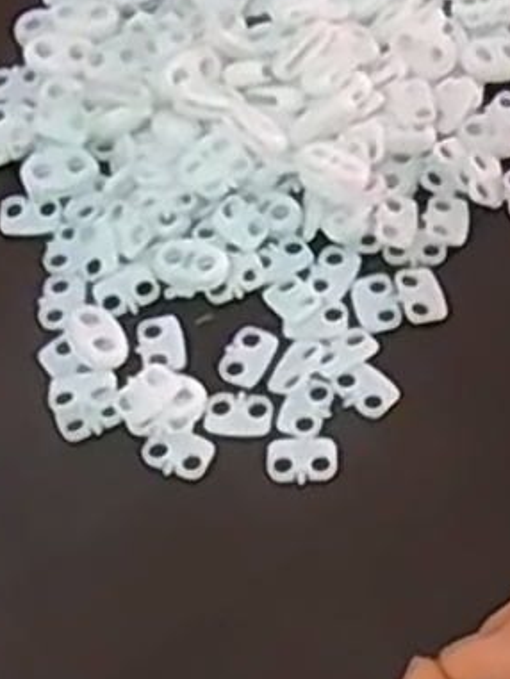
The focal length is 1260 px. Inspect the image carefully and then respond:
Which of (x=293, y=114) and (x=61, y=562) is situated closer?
(x=61, y=562)

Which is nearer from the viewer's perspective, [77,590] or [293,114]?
[77,590]

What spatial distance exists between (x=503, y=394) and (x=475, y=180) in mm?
70

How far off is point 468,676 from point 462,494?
0.124 metres

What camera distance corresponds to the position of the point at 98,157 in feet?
1.286

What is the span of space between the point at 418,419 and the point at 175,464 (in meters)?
0.067

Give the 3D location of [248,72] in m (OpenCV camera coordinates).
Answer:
(-0.001, -0.081, 0.390)

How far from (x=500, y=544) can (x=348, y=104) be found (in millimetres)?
138

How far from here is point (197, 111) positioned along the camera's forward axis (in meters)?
0.386

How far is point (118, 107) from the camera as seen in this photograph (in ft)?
1.296

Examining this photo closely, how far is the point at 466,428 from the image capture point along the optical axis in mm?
343

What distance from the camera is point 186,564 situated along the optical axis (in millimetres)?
329

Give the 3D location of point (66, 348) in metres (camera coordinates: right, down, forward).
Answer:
(-0.052, 0.003, 0.362)

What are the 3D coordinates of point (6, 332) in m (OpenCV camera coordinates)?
(-0.070, -0.002, 0.370)

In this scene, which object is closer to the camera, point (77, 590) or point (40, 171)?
point (77, 590)

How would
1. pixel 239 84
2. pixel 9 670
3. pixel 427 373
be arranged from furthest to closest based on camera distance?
pixel 239 84 > pixel 427 373 > pixel 9 670

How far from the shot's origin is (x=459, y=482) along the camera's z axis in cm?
33.9

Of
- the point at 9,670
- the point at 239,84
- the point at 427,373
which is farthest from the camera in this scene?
the point at 239,84

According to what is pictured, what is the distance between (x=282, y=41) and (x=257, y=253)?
7.2 centimetres

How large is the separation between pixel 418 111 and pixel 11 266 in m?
0.129

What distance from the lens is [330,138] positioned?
37.6 centimetres

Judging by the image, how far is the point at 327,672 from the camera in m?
0.321

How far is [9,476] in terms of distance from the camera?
0.343m
